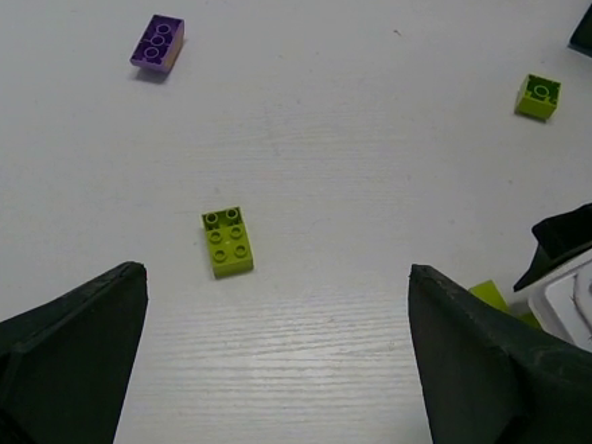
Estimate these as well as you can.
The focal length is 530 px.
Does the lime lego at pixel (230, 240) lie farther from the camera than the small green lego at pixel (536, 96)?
nope
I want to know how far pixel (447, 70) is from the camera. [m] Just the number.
0.524
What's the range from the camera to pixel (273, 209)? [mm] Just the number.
445
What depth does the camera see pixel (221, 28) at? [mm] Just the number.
542
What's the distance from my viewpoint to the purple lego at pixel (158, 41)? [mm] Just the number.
509
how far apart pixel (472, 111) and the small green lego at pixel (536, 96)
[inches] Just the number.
2.3
